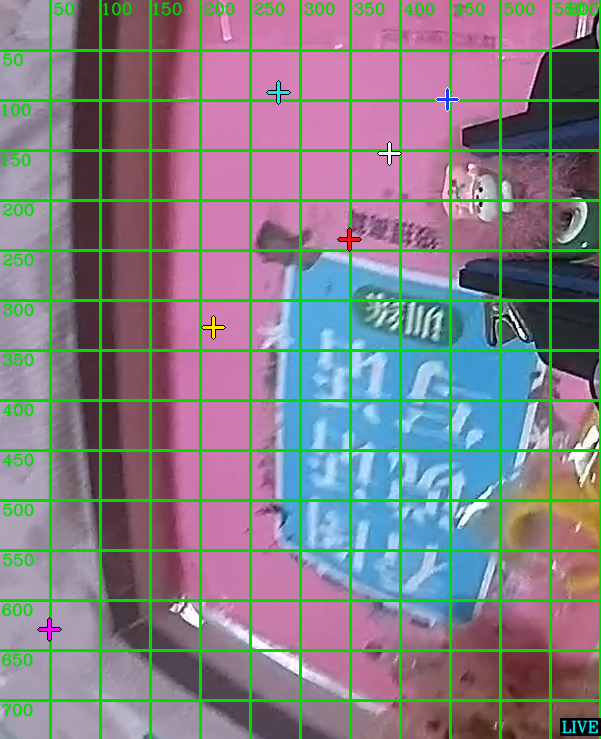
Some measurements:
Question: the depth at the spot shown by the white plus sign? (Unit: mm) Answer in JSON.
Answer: {"value_mm": 176}

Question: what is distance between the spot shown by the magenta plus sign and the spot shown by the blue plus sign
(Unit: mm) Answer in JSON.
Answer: {"value_mm": 420}

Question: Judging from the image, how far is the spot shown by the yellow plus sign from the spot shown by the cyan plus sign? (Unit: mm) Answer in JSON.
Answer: {"value_mm": 88}

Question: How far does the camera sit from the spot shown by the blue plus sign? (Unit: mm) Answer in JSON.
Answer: {"value_mm": 161}

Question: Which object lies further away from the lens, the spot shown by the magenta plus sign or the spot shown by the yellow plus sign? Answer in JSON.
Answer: {"value": "spot shown by the magenta plus sign"}

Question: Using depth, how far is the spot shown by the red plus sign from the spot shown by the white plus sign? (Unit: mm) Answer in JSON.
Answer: {"value_mm": 29}

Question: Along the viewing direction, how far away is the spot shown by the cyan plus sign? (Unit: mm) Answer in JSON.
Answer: {"value_mm": 191}

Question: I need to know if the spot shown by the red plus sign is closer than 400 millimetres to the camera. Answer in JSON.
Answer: {"value": true}

